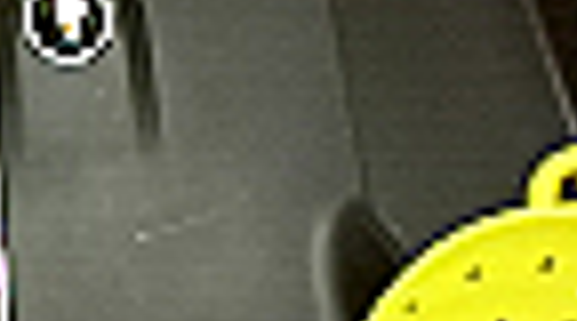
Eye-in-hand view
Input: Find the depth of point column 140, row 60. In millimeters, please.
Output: 446 mm
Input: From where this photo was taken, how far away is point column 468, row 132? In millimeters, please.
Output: 541 mm
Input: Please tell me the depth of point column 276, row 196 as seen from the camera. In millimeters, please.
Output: 451 mm
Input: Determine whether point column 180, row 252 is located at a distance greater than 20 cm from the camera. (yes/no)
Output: Yes
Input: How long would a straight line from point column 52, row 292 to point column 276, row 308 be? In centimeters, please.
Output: 13.2 cm
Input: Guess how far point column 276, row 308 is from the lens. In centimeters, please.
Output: 43.3 cm
